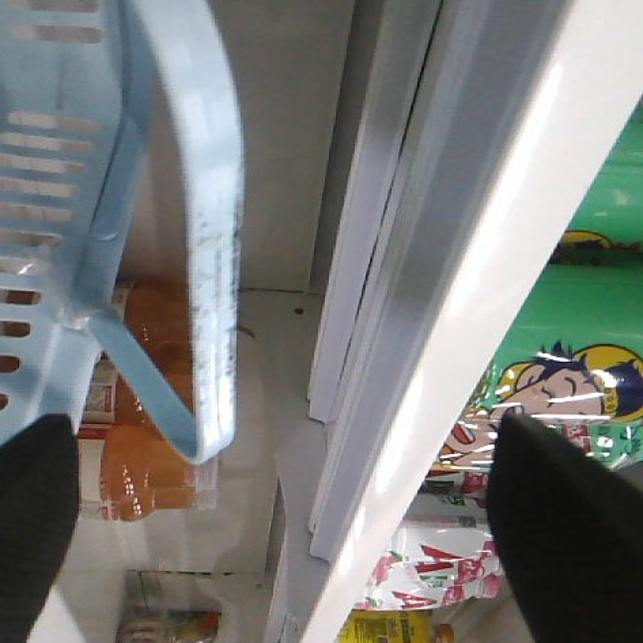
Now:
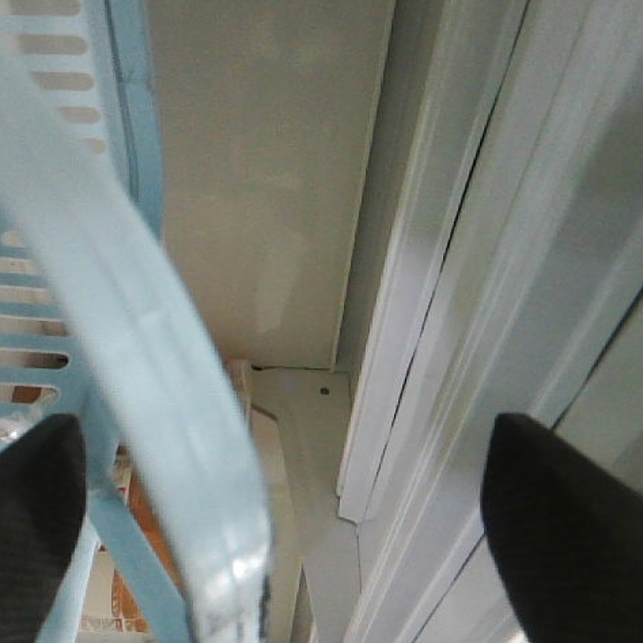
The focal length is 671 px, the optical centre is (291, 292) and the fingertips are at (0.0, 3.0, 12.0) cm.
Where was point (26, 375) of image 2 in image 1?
[33, 226]
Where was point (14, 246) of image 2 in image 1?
[20, 123]
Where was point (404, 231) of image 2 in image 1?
[369, 122]
